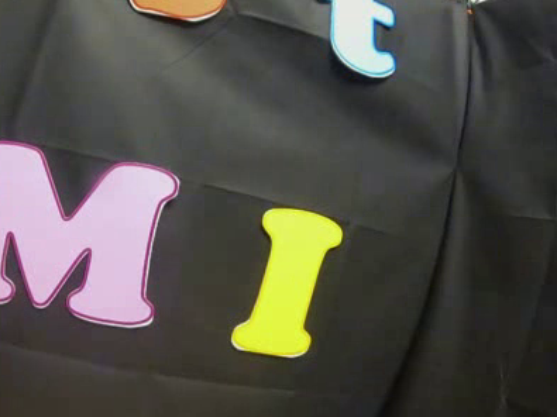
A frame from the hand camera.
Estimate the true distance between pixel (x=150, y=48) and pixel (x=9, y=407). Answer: 74.3 cm
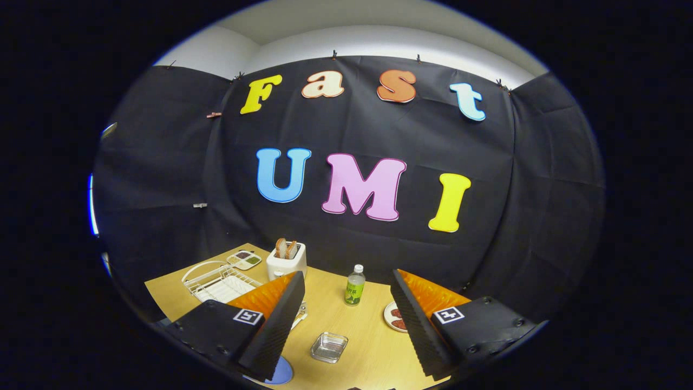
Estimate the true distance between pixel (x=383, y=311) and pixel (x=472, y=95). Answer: 115.6 cm
